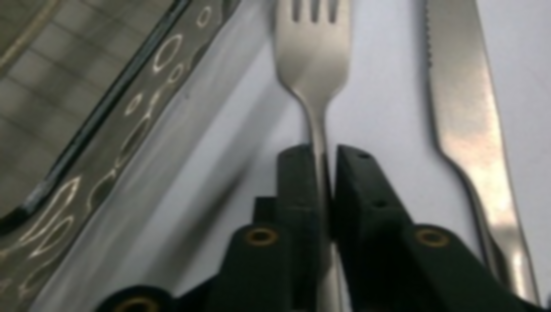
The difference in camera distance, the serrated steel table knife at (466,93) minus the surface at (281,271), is 58 mm.
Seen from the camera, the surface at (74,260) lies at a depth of 106 mm.
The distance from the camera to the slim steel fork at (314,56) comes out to 120 mm.
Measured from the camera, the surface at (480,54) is 121 mm away.
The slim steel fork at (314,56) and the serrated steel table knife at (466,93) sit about 50 mm from each other.
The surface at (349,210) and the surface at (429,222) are 44 mm apart.
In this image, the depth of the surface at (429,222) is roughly 112 mm.
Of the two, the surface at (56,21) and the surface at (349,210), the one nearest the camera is the surface at (349,210).
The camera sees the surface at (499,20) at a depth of 127 mm.
